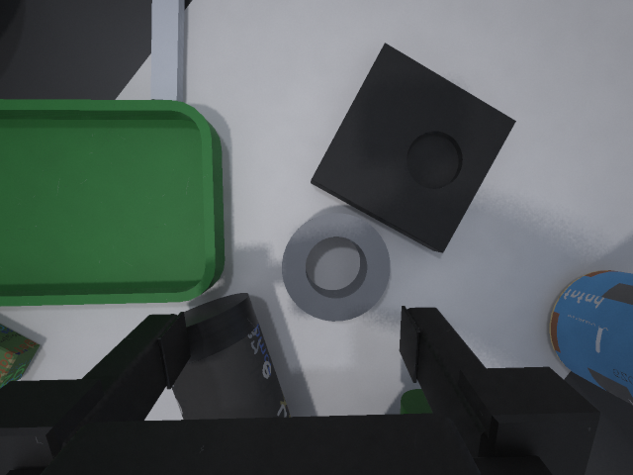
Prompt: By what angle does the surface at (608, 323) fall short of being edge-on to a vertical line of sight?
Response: 0°

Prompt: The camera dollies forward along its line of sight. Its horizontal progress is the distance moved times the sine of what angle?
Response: 4°

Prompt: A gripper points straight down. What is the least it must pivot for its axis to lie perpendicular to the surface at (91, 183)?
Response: 0°

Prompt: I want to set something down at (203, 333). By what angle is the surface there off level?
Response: 16°

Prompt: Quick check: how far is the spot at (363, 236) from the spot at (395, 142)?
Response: 5 cm

